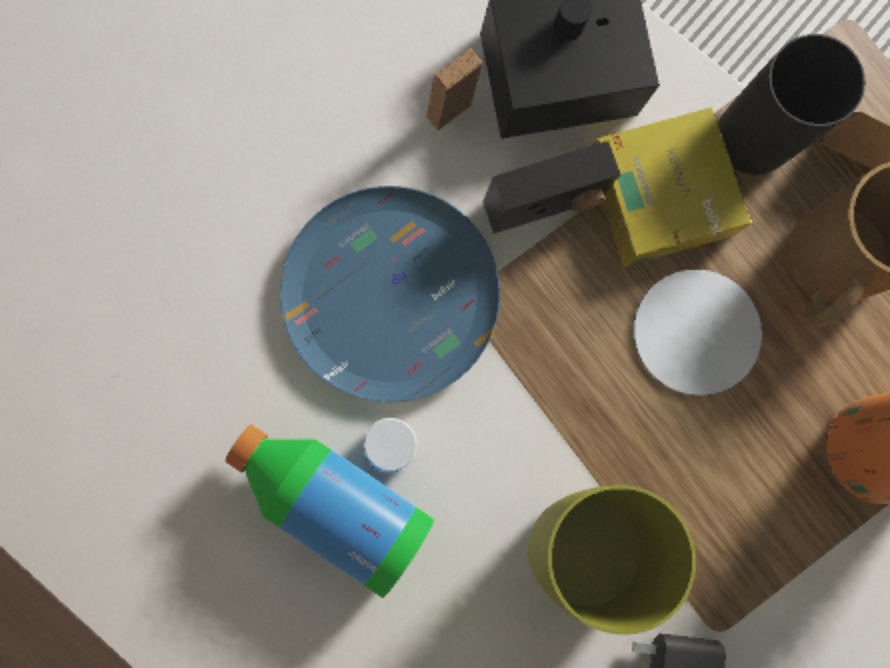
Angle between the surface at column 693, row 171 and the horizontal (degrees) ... 0
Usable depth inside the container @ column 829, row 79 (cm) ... 8.4
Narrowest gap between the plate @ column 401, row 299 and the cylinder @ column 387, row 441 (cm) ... 1.1
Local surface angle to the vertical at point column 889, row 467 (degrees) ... 0
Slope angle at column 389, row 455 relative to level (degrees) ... 0
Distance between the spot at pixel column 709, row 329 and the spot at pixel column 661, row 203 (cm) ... 9.3
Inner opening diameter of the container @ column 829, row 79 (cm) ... 5.7
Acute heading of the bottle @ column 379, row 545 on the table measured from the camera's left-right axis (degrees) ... 33
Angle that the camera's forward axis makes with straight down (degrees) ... 12
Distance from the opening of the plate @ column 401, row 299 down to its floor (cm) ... 0.8
